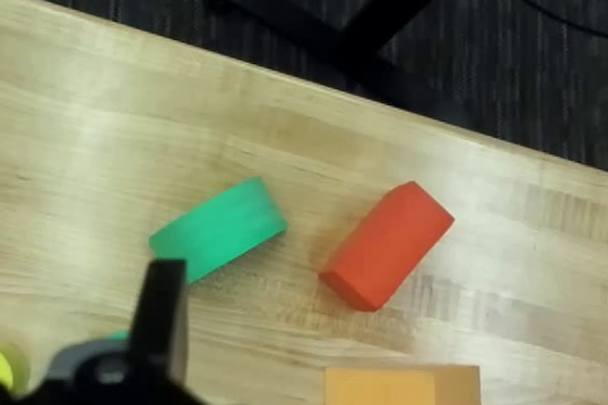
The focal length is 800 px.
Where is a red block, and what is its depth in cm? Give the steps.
Location: (389, 248)
Endpoints: (357, 223), (412, 270)
Apparent size = sqrt((412 - 357)**2 + (270 - 223)**2) = 72 px
Physical size ~ 4.4 cm
Distance = focal length * physical size / apparent size = 800 * 4.4 / 72 = 48.9 cm
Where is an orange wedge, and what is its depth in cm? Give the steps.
Location: (401, 402)
Endpoints: (324, 402), (481, 402)
Apparent size = 481 - 324 = 157 px
Physical size ~ 9.9 cm
Distance = focal length * physical size / apparent size = 800 * 9.9 / 157 = 50.4 cm
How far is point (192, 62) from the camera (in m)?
0.504
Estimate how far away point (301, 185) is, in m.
0.507
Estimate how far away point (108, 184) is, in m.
0.485
